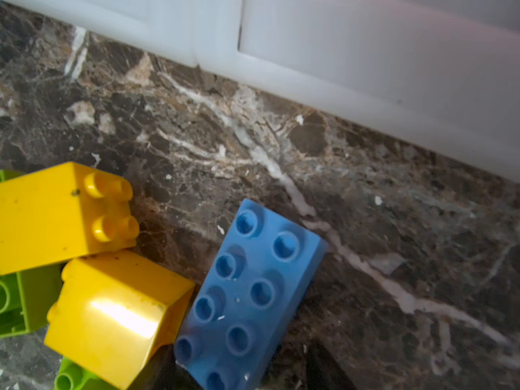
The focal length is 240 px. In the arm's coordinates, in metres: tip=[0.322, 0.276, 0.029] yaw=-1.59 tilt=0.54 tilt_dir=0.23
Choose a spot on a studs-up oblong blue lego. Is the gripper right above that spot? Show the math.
Studs-up oblong blue lego: at (248, 294)
Spot straight below the gripper: (236, 357)
Gap right in the image ≈ 0.006 m
Gap up in the image ≈ 0.025 m
Image right, in the arm's axes = (cos(yaw), sin(yaw)) = (cos(-1.59), sin(-1.59)) = (-0.019, -1.000)
Image up, in the arm's axes = (-sin(yaw), cos(yaw)) = (1.000, -0.019)
Move = gap right × image right + gap up × image up = 0.006 × (-0.019, -1.000) + 0.025 × (1.000, -0.019) = (0.025, -0.006) m
New position = tip + move = (0.322, 0.276) + (0.025, -0.006) = (0.347, 0.270) m
Distance to move = √(0.025² + (-0.006)²) = 0.026 m
Lined up (within 0.02 m)? 0.026 ≥ 0.02, so no
